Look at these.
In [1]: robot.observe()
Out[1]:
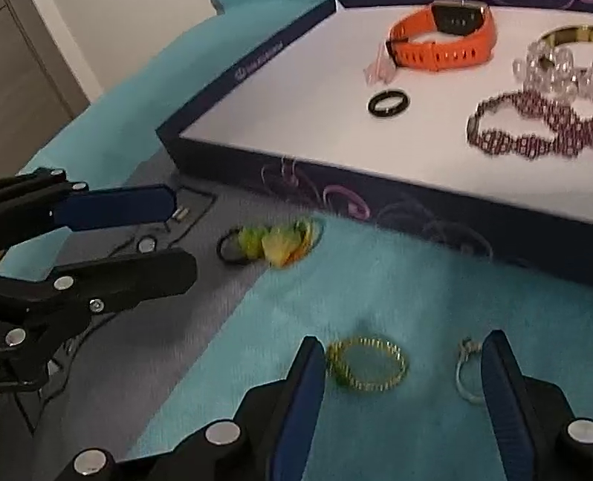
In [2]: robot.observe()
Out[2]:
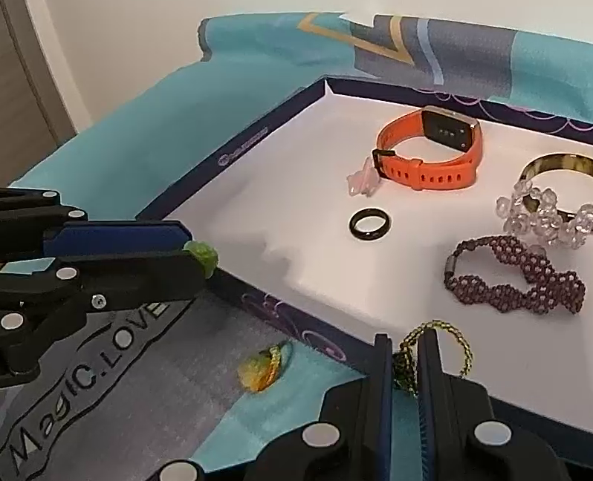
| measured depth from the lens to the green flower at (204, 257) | 6.5 inches. |
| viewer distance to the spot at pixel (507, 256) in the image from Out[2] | 7.7 inches. |
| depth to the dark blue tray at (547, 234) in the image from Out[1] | 4.6 inches. |
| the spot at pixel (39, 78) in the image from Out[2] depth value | 47.2 inches. |
